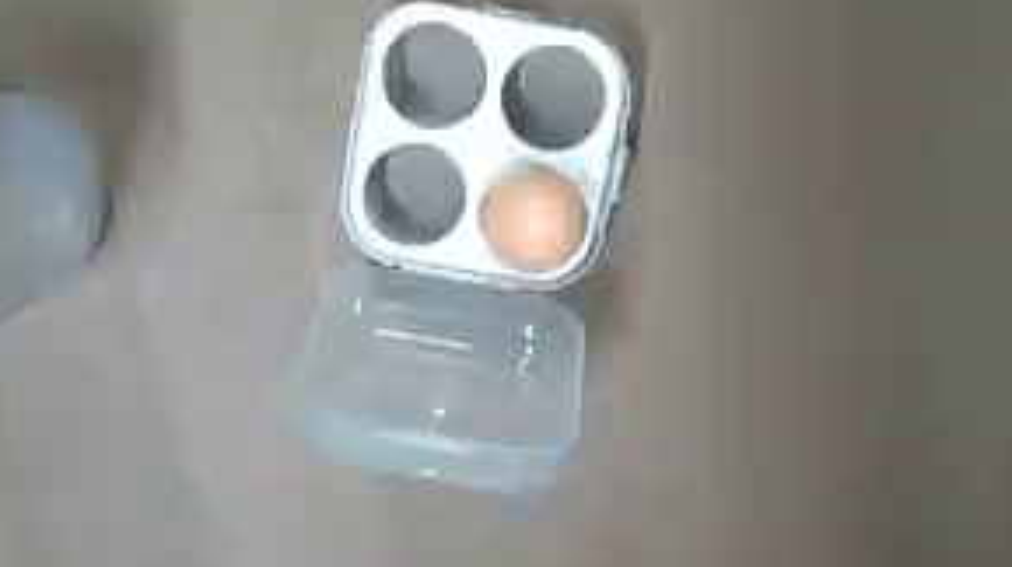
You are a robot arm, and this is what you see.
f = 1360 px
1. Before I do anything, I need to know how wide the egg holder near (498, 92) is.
10.9 centimetres
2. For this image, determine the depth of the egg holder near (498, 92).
52.9 centimetres
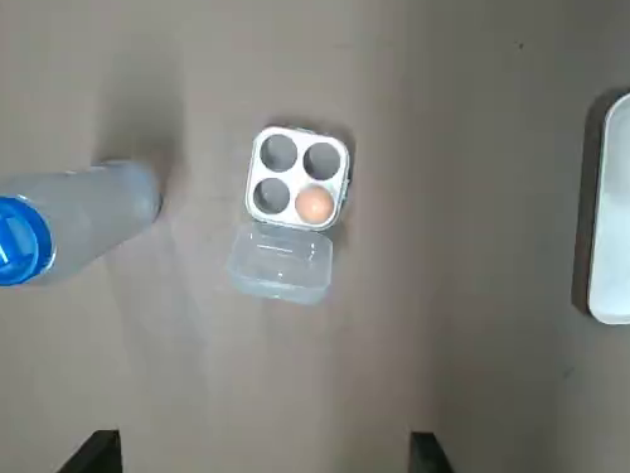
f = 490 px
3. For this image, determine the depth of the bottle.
34.6 centimetres
